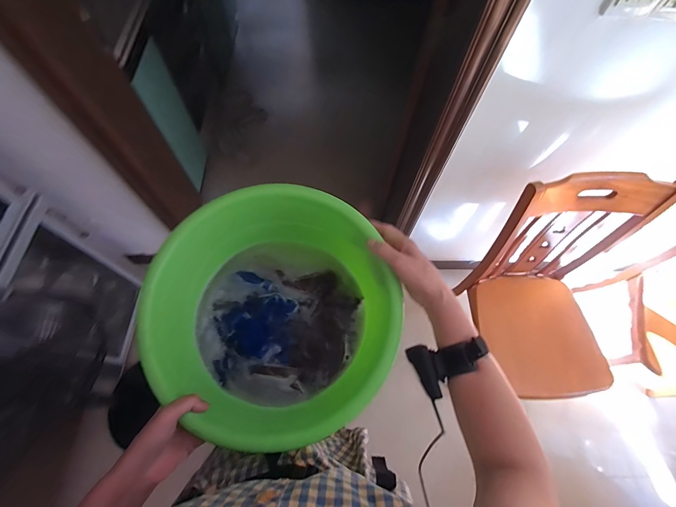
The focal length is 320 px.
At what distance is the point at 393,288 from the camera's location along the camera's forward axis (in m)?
0.46

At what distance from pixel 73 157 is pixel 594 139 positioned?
4.689 ft

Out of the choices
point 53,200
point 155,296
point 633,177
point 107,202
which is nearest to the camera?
point 155,296

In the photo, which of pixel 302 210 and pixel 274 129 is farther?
pixel 274 129

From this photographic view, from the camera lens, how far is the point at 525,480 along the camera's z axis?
12.71 inches

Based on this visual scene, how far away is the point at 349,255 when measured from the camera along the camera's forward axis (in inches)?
22.90

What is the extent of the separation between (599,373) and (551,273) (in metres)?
0.34

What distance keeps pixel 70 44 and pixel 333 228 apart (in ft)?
2.41

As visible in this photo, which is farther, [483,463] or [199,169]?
[199,169]

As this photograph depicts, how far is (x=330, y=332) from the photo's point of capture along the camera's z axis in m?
0.53

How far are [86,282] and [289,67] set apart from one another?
1975mm

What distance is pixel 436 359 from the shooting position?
0.42 meters

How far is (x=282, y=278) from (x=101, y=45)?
0.75 metres

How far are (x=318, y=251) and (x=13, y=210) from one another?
83.9 centimetres

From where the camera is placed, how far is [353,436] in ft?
1.93

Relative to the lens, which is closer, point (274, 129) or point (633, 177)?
point (633, 177)

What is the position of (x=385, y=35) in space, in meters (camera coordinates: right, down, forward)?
(0.355, -1.635, 2.364)

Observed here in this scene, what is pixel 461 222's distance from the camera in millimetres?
1173

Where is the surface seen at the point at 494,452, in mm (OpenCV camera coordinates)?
(174, 222, 351)

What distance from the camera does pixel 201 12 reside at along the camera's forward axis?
1.51 m

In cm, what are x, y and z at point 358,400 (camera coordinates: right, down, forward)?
(2.8, 19.8, 42.5)

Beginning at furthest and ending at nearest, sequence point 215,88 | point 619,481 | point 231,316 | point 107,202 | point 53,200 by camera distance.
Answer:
1. point 215,88
2. point 619,481
3. point 107,202
4. point 53,200
5. point 231,316

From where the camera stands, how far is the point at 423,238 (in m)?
1.25
